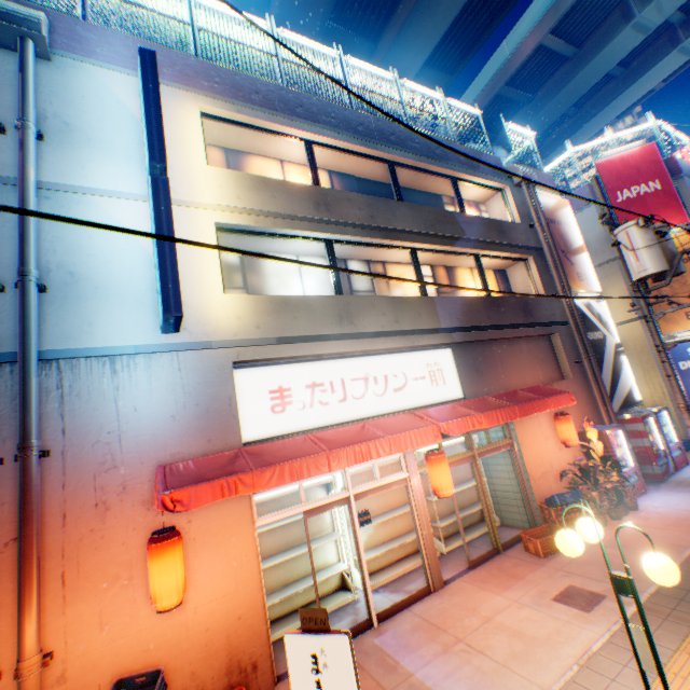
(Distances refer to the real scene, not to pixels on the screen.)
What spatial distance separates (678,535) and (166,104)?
48.2 ft

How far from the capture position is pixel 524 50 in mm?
22844

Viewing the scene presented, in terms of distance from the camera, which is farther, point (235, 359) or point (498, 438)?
point (498, 438)

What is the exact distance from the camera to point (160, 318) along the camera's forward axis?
6184mm

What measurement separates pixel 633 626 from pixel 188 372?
689cm

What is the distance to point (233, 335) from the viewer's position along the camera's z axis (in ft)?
22.1

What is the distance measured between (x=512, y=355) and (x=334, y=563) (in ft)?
26.3

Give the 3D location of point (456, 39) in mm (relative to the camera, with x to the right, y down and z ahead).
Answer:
(7207, -19740, 22281)

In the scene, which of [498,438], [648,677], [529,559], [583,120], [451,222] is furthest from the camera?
[583,120]

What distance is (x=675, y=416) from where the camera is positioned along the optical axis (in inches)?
583

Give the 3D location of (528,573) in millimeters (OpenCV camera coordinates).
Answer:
(3925, 4869, 7367)

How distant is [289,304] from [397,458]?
5047mm

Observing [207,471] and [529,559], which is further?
[529,559]

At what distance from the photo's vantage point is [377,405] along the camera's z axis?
8.12 metres

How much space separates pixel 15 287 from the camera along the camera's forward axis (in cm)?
532

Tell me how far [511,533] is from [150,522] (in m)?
9.03

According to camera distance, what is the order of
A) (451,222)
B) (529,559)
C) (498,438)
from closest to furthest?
1. (529,559)
2. (498,438)
3. (451,222)

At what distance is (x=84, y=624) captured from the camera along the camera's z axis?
467 centimetres

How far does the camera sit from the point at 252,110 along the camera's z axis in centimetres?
851

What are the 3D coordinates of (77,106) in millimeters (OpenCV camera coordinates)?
(-5063, -4513, 6520)

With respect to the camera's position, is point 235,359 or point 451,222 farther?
point 451,222

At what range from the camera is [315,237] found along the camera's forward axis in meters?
8.56

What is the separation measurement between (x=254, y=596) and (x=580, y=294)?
14.4 meters
